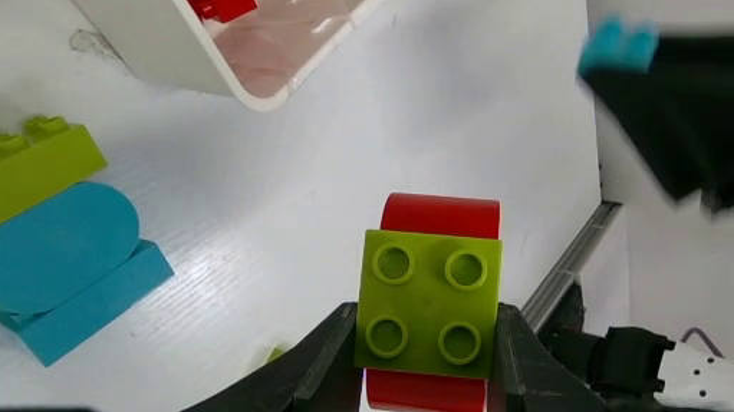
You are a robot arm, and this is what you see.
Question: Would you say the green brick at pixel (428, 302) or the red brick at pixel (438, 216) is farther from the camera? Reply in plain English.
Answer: Of the pair the green brick at pixel (428, 302) and the red brick at pixel (438, 216), the one farther out is the red brick.

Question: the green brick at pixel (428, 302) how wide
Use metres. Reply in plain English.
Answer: A gripper closing on the green brick at pixel (428, 302) needs an opening of about 0.031 metres.

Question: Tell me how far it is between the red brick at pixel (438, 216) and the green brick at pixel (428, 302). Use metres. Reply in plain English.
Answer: Taking depth into account, the red brick at pixel (438, 216) and the green brick at pixel (428, 302) are 0.031 metres apart.

